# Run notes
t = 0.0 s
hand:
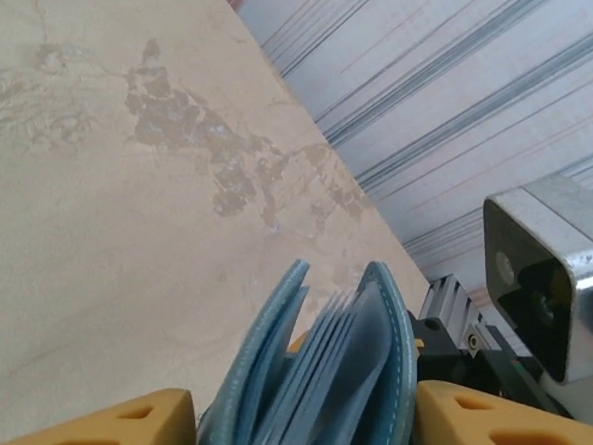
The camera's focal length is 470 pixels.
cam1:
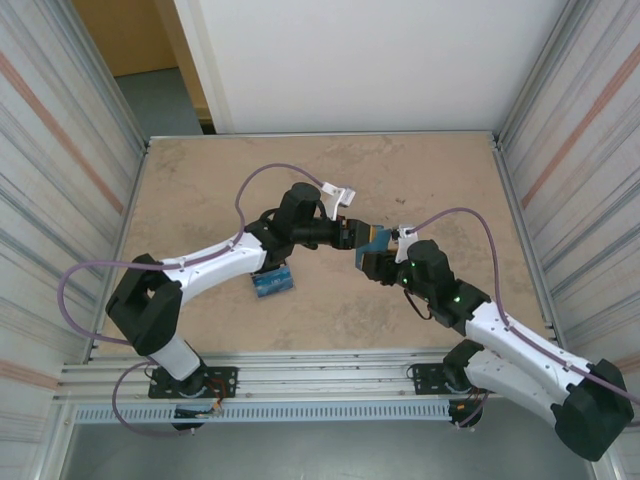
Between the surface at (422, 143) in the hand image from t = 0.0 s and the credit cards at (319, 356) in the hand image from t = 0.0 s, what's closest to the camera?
credit cards at (319, 356) in the hand image from t = 0.0 s
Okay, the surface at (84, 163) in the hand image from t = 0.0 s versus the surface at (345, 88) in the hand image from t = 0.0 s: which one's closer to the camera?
surface at (84, 163) in the hand image from t = 0.0 s
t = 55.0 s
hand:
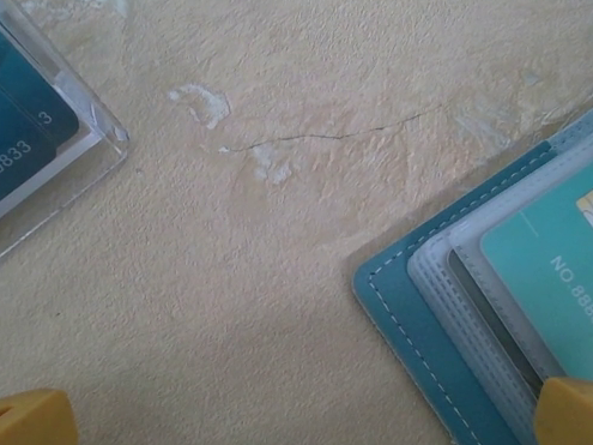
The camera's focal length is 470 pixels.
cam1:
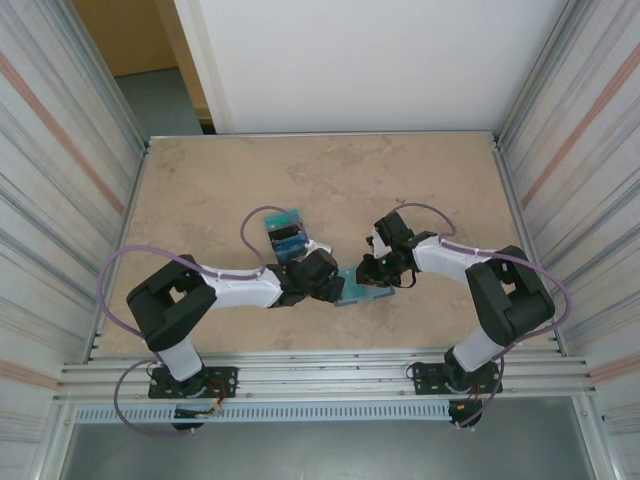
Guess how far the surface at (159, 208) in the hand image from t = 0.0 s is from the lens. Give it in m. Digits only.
0.348
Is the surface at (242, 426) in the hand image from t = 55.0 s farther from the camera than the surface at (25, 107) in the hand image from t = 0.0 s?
no
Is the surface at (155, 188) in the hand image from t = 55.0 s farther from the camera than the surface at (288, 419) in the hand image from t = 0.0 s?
yes
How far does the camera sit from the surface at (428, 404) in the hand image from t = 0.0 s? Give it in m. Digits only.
0.083
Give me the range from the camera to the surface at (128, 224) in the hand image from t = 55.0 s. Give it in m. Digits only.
0.109
